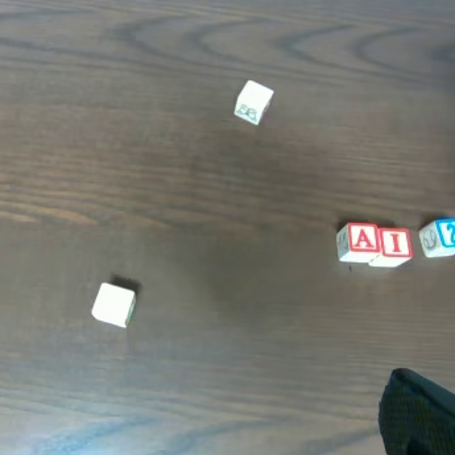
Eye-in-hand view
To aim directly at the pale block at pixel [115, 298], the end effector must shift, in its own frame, down.
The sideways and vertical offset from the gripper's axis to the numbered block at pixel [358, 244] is 167 millimeters right and 112 millimeters down.
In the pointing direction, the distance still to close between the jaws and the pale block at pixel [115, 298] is 249 millimeters.
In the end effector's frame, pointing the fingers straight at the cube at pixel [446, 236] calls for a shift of 254 millimeters right and 107 millimeters down.
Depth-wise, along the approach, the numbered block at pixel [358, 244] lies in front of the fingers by 292 millimeters.
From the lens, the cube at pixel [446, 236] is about 408 millimeters away.
